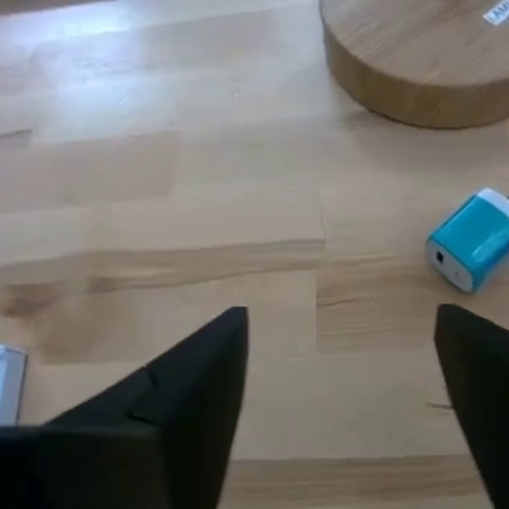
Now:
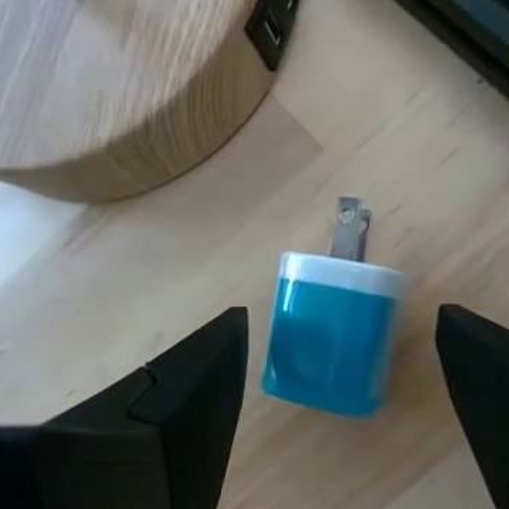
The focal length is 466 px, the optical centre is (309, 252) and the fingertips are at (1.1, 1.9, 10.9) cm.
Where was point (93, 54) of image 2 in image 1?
[447, 41]
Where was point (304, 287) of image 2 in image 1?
[485, 204]
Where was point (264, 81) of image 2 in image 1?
[508, 112]
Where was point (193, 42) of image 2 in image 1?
[501, 67]
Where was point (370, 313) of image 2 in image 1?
out of view
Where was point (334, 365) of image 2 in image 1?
[480, 248]
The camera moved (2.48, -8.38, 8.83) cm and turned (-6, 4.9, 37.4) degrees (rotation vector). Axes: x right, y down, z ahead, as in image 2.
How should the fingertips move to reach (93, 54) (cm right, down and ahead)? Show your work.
In image 1: (447, 41)
Lens distortion: small
Corrected for the turn = (447, 41) rotated by (6, -4.9, -37.4) degrees = (235, -47)
Disparity in x = 235 - 93 = 142 px
Pixels from centre = 235 - 309 = -74 px
Depth = (focal length · move right - pixels from centre · move ahead) / disparity = (466 · 2.48 - (-74) · 8.83) / 142 = (1155.68 - (-653.42)) / 142 = 1809.1 / 142 = 12.7 cm
Right of the camera ≈ -6.0 cm
Down from the camera ≈ -5.5 cm
From the fingertips = (right, down, depth) - fingertips = (-6.0, -5.5, 12.7) - (1.1, 1.9, 10.9) = (-7.1, -7.4, 1.8) cm
Would closing now pinch that exact spot? no
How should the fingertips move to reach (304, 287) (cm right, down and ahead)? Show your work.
In image 1: (485, 204)
Lens distortion: small
Corrected for the turn = (485, 204) rotated by (6, -4.9, -37.4) degrees = (367, 73)
Disparity in y = 73 - 287 = -214 px
Pixels from centre = 73 - 252 = -179 px
Depth = (focal length · move down - pixels from centre · move ahead) / disparity = (466 · (-8.38) - (-179) · 8.83) / (-214) = (-3905.08 - (-1580.57)) / (-214) = -2324.51 / (-214) = 10.9 cm
Right of the camera = (x - centre x) · depth / focal length = (304 - 309) · 10.9 / 466 = -0.1 cm
Down from the camera = (y - centre y) · depth / focal length = (287 - 252) · 10.9 / 466 = 0.8 cm
From the fingertips = (right, down, depth) - fingertips = (-0.1, 0.8, 10.9) - (1.1, 1.9, 10.9) = (-1.2, -1.1, 0.0) cm
Would closing now pinch that exact spot? yes
